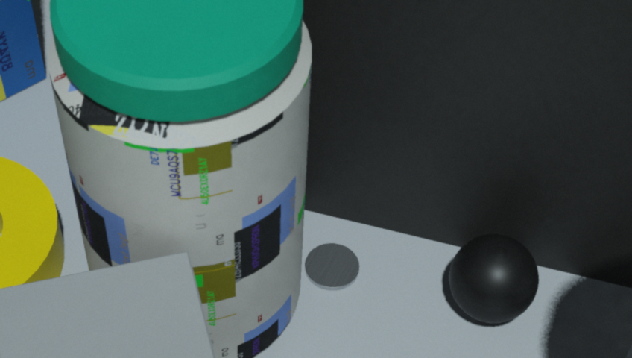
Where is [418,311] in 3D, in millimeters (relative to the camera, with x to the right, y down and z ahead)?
(36, 46, 397)

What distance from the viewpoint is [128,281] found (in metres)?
0.307

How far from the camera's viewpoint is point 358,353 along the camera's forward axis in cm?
38.6

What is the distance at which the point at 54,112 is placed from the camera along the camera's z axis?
45.0 cm

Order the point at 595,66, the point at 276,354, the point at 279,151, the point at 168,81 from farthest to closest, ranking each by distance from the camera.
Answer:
1. the point at 276,354
2. the point at 595,66
3. the point at 279,151
4. the point at 168,81

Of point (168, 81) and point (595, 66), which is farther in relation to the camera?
point (595, 66)

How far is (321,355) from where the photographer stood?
0.385 metres

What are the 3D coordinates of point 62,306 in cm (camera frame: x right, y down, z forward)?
(-6.7, 3.4, 30.1)

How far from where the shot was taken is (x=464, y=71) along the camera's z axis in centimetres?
35.0

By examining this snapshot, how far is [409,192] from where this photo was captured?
1.312ft

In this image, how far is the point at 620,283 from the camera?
40.6 cm

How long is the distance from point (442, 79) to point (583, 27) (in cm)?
4.9

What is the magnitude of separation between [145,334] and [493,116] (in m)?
0.134

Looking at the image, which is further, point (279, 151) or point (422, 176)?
point (422, 176)

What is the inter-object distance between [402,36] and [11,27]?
166 millimetres

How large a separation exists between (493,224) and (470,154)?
0.036 m

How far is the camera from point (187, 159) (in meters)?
0.291

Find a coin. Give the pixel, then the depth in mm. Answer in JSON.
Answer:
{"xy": [332, 266], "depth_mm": 406}
